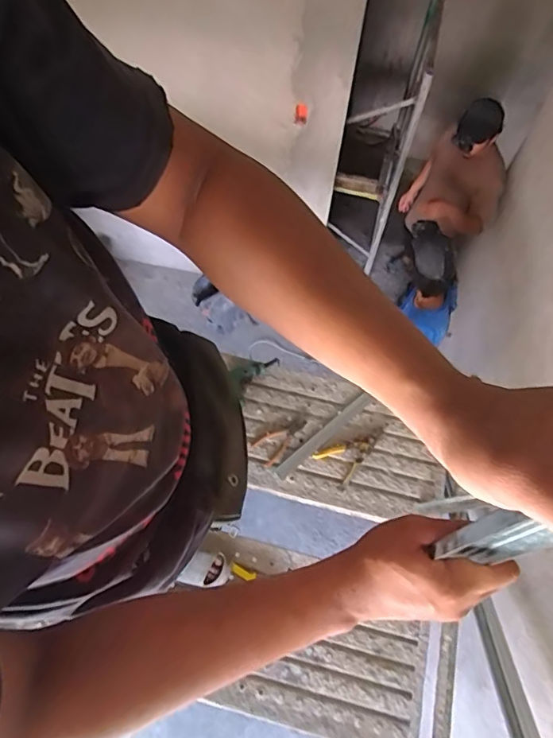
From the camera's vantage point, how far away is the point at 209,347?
65.8 cm

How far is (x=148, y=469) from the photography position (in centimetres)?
44.1

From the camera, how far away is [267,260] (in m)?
0.324

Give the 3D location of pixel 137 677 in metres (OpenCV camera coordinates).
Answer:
(-0.102, 0.227, 0.369)

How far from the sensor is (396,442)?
5.085ft

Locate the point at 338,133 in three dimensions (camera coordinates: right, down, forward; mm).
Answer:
(303, -1159, 2473)

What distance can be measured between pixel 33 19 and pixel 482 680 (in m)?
2.283

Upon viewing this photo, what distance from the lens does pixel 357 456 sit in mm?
1505

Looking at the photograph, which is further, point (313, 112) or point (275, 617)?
point (313, 112)

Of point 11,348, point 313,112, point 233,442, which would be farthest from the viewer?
point 313,112

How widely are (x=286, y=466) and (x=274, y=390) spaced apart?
0.243 meters

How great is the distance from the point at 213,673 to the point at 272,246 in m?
0.308

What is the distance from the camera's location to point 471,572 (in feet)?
1.156

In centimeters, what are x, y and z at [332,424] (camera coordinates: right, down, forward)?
(17.4, 17.2, 156.2)

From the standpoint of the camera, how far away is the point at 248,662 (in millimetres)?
370

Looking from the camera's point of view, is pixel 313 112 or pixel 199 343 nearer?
pixel 199 343

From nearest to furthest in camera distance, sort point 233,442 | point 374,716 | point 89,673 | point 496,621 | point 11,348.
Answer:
point 11,348
point 89,673
point 233,442
point 374,716
point 496,621

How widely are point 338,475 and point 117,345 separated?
118.4 cm

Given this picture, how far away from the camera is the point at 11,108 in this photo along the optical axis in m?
0.261

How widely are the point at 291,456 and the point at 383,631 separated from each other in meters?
0.529

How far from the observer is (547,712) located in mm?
1473

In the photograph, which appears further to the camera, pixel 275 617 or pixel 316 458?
pixel 316 458

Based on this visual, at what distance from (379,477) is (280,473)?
29.5 cm
